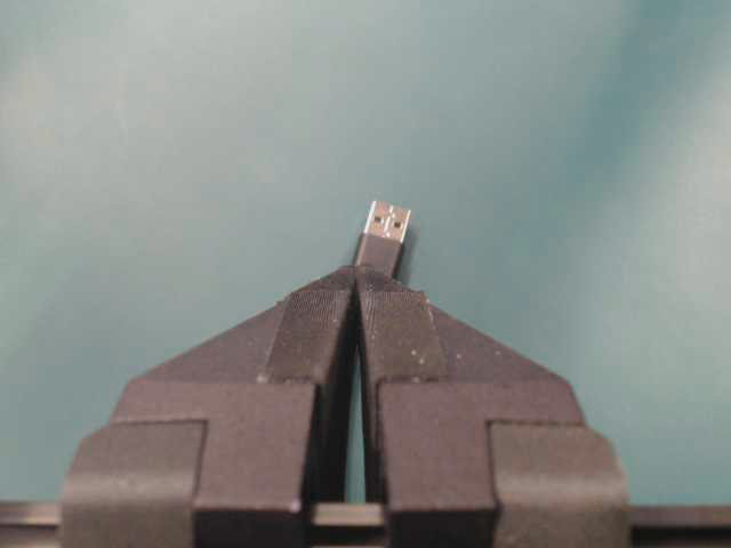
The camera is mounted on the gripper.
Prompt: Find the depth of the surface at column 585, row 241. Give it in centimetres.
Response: approximately 23.0 cm

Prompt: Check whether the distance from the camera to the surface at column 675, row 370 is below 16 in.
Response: yes

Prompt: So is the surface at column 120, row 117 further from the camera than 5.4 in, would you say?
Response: yes

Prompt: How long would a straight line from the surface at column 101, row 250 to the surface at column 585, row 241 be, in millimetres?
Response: approximately 146 mm

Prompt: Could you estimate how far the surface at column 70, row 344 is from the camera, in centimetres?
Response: approximately 20.1 cm

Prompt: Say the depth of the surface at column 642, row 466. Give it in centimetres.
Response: approximately 19.8 cm

